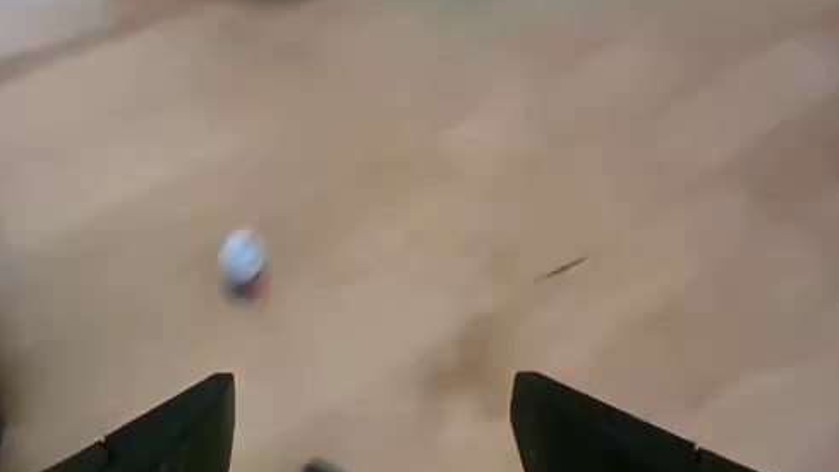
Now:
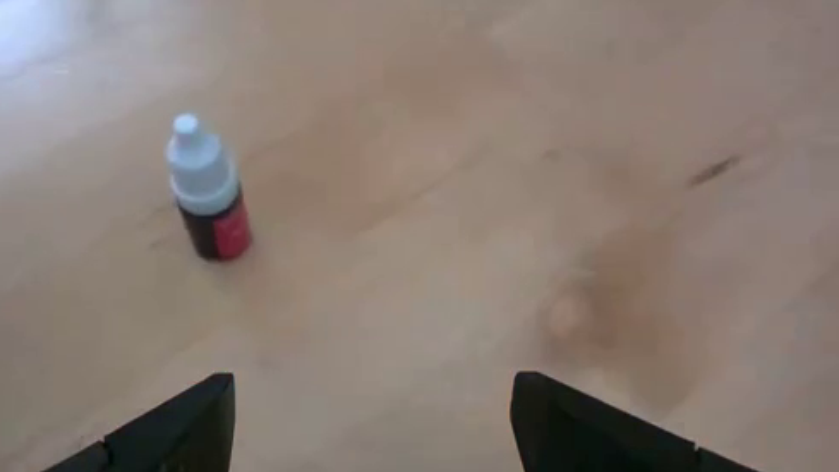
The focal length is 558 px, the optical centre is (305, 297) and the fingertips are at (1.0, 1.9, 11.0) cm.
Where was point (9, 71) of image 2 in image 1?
[96, 125]
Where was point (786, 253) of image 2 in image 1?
[587, 334]
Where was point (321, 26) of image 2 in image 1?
[325, 119]
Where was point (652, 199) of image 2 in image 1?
[519, 287]
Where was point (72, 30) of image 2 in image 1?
[142, 94]
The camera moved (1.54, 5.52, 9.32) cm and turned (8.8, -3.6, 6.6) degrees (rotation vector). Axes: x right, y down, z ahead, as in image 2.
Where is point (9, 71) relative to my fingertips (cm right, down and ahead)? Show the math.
Match in image 1: (96, 125)
Lens distortion: small
Without the rotation = (96, 125) rotated by (-8.8, 3.6, -6.6) degrees = (128, 239)
Parallax in y = 239 - 71 = 168 px
Pixels from centre = 239 - 297 = -58 px
Depth = (focal length * move down - pixels from centre * move ahead) / parallax = (558 * 5.52 - (-58) * 9.32) / 168 = (3080.16 - (-540.56)) / 168 = 3620.72 / 168 = 21.6 cm
Right of the camera = (x - centre x) * depth / focal length = (9 - 305) * 21.6 / 558 = -11.5 cm
Down from the camera = (y - centre y) * depth / focal length = (71 - 297) * 21.6 / 558 = -8.7 cm
From the fingertips = (right, down, depth) - fingertips = (-11.5, -8.7, 21.6) - (1.0, 1.9, 11.0) = (-12.5, -10.6, 10.6) cm
Between the fingers? no
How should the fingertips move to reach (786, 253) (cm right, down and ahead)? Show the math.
Match in image 1: (587, 334)
Lens distortion: small
Without the rotation = (587, 334) rotated by (-8.8, 3.6, -6.6) degrees = (646, 387)
Parallax in x = 646 - 786 = -140 px
Pixels from centre = 646 - 305 = 341 px
Depth = (focal length * move right - pixels from centre * move ahead) / parallax = (558 * 1.54 - 341 * 9.32) / (-140) = (859.32 - 3178.12) / (-140) = -2318.8 / (-140) = 16.6 cm
Right of the camera ≈ 14.5 cm
Down from the camera ≈ -1.3 cm
From the fingertips = (right, down, depth) - fingertips = (14.5, -1.3, 16.6) - (1.0, 1.9, 11.0) = (13.5, -3.2, 5.6) cm
Between the fingers? no
